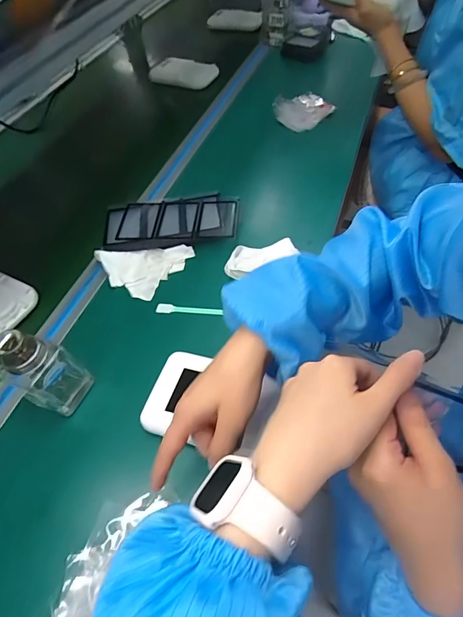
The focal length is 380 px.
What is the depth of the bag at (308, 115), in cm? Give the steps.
Edges: (274, 116), (335, 108)
Actual span: about 12.6 cm
Span in the image = sqrt((335 - 274)^2 + (116 - 108)^2) = 62 px
Depth = focal length * actual span / span in the image = 380 * 12.6 / 62 = 77.2 cm
